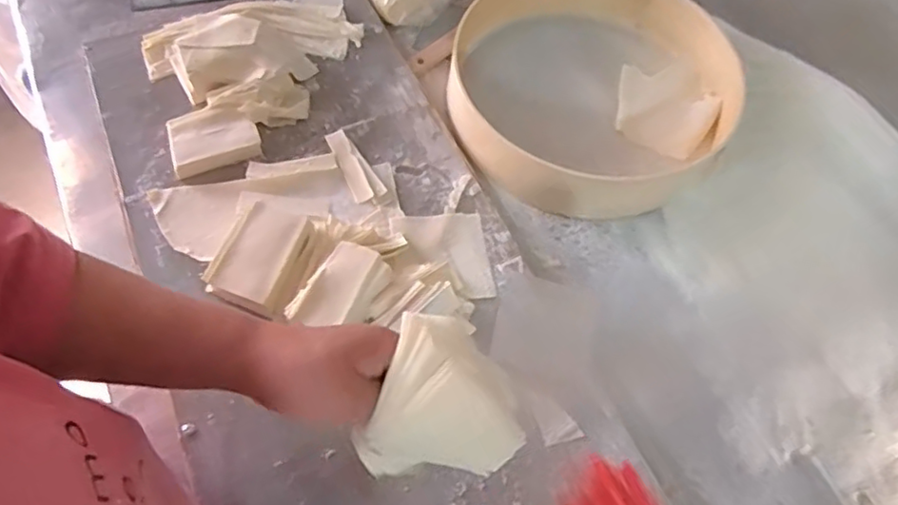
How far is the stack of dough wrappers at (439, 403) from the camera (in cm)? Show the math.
Opposite edges: (352, 434), (525, 433)
Real span ≈ 10.3 cm
Span in the image = √((525 − 352)² + (434 − 433)²) = 173 px
Focal length ≈ 630 px
Depth = focal length × real span / span in the image = 630 × 10.3 / 173 = 37.5 cm
